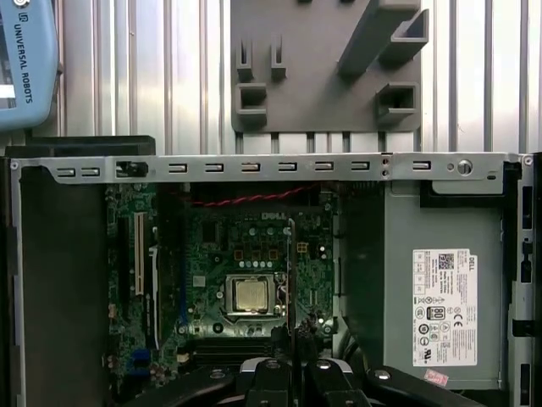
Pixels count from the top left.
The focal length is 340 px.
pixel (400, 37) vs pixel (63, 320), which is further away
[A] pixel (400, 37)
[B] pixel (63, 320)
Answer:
[A]
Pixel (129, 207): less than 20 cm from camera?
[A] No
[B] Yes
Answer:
[A]
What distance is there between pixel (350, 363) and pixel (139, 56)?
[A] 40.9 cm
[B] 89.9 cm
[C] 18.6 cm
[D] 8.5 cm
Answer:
[A]
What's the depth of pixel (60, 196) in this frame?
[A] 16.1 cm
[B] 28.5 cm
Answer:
[B]
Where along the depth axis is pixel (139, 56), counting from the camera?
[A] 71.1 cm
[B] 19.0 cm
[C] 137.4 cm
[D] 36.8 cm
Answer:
[D]
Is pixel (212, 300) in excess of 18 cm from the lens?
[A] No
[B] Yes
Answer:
[B]
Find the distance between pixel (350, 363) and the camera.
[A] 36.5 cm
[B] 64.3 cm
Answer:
[A]
